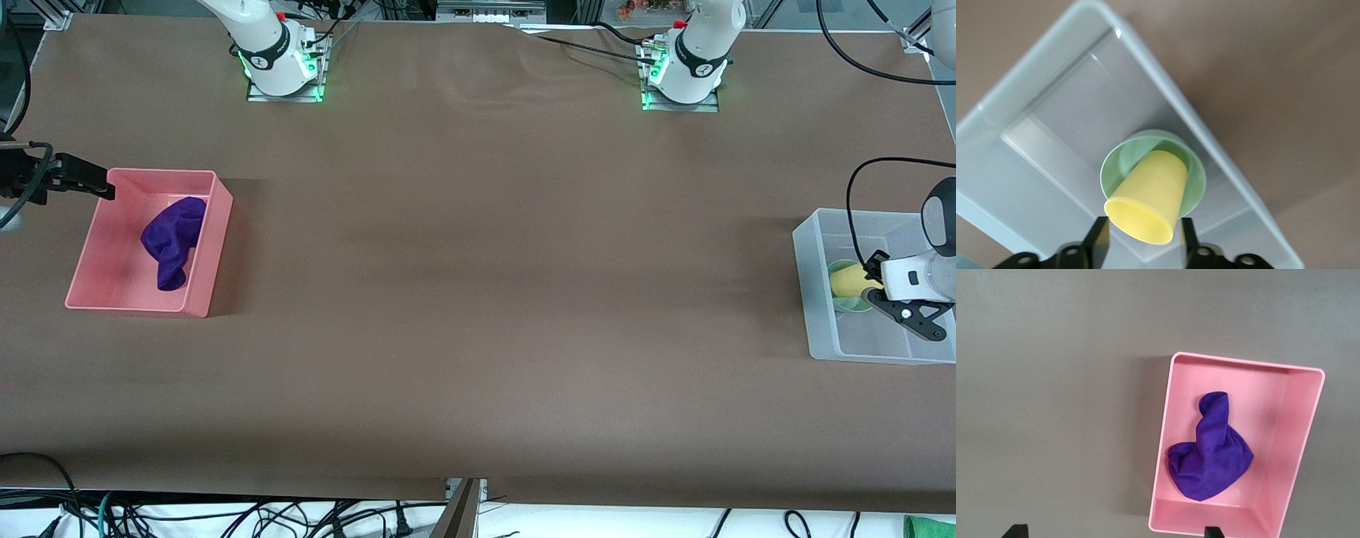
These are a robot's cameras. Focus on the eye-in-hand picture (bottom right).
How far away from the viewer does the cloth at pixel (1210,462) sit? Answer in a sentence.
The cloth at pixel (1210,462) has a depth from the camera of 56.9 cm.
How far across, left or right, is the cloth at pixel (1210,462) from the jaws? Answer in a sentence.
Measured sideways from the fingers, the position of the cloth at pixel (1210,462) is 15.1 cm to the right.
